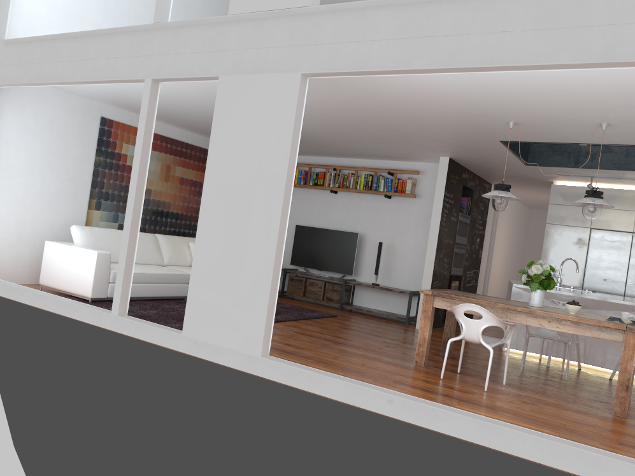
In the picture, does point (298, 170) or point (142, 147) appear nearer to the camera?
point (142, 147)

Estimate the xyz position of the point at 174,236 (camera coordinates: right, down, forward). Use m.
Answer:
(-2.09, -0.02, 8.25)

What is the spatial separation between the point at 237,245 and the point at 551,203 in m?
6.21

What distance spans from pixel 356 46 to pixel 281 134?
32.6 inches

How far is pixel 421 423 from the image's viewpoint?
3.56 m

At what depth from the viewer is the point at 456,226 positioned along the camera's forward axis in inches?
345

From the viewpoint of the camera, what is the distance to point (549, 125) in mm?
5549

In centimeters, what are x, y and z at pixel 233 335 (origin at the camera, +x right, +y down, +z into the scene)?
(-63, 74, 425)

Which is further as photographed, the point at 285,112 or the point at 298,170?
the point at 298,170

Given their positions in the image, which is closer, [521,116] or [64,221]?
[521,116]

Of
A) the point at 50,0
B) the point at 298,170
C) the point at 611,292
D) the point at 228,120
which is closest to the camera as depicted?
the point at 228,120

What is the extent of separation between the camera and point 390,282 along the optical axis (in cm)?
900

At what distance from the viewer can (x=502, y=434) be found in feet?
10.8

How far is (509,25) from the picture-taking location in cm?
346

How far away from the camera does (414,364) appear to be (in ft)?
18.0

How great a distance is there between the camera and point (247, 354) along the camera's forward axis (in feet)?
14.1

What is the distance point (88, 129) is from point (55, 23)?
1.34 meters

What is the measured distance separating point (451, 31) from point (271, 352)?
308cm

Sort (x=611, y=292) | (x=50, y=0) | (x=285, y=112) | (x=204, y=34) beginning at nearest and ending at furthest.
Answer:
(x=285, y=112)
(x=204, y=34)
(x=50, y=0)
(x=611, y=292)

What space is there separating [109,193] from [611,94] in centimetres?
637

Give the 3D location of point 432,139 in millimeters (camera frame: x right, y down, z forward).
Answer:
(1418, -1225, 6987)

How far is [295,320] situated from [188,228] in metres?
3.10

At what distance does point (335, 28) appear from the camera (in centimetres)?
411
